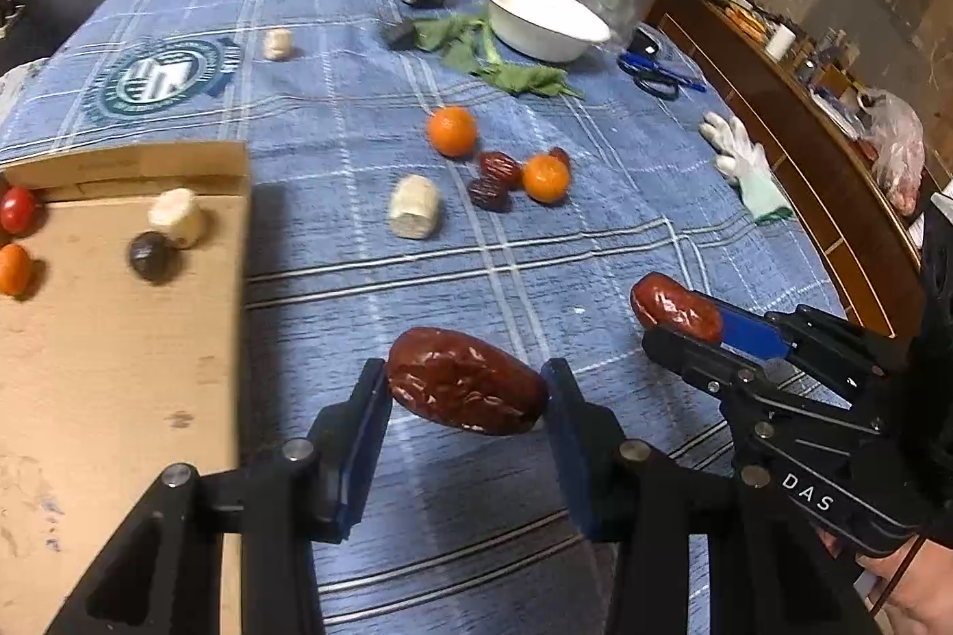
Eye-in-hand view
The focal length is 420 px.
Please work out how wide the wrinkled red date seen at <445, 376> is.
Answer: 0.024 meters
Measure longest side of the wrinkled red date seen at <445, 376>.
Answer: 0.043 meters
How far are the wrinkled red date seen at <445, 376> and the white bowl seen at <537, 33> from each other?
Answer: 0.367 meters
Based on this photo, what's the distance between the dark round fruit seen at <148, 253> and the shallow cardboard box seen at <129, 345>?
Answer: 0.047 meters
